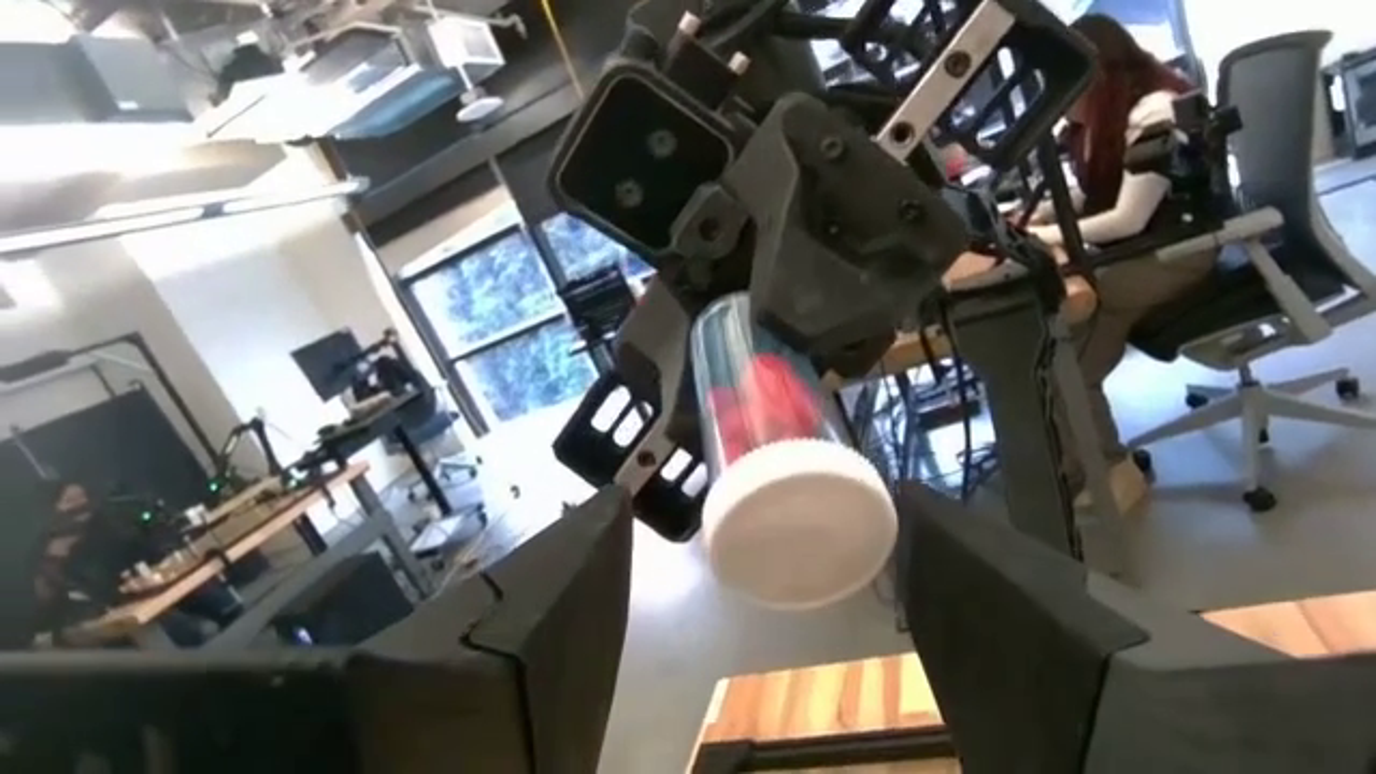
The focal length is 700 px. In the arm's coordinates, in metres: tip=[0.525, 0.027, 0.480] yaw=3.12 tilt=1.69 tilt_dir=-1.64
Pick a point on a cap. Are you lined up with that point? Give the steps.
Cap: at (796, 517)
Where the gripper would land if it went straight down: (759, 515)
Gap right in the picture: about 0.005 m
Gap up in the picture: about -0.015 m
Picture right, in the arm's axes = (cos(yaw), sin(yaw)) = (cos(3.12), sin(3.12)) = (-1.000, 0.022)
Picture up, in the arm's axes = (-sin(yaw), cos(yaw)) = (-0.022, -1.000)
Move = gap right * picture right + gap up * picture up = 0.005 * (-1.000, 0.022) + (-0.015) * (-0.022, -1.000) = (-0.005, 0.015) m
New position = tip + move = (0.525, 0.027) + (-0.005, 0.015) = (0.520, 0.042) m
Distance to move = sqrt((-0.005)^2 + 0.015^2) = 0.016 m
Lined up (within 0.02 m)? 0.016 < 0.02, so yes
